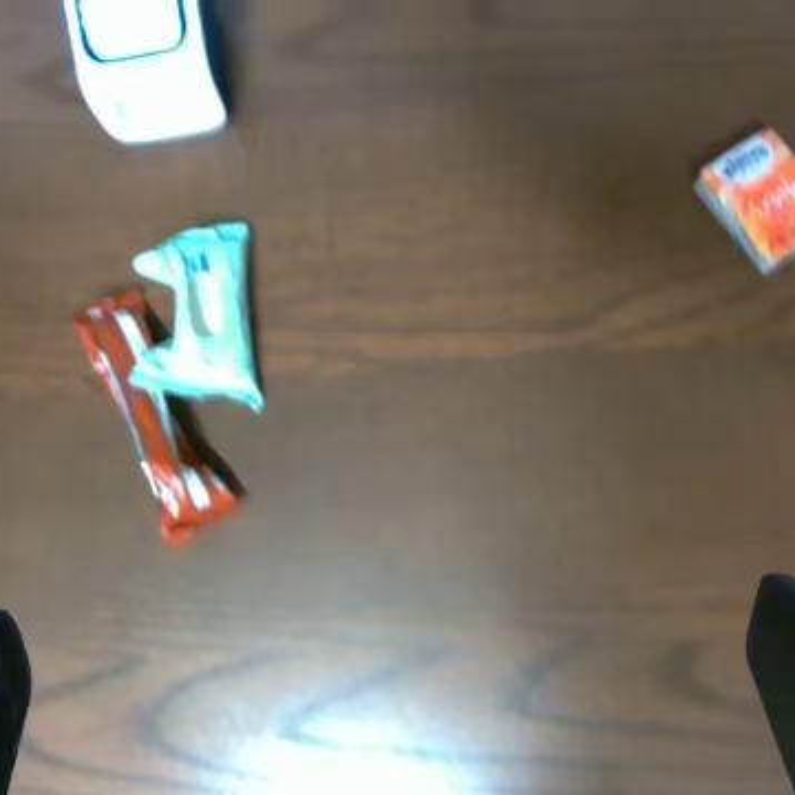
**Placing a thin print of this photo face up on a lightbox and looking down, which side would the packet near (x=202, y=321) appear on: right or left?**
Left

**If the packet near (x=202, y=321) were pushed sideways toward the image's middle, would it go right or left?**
Right

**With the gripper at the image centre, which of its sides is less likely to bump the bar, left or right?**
Right

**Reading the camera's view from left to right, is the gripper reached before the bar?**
No

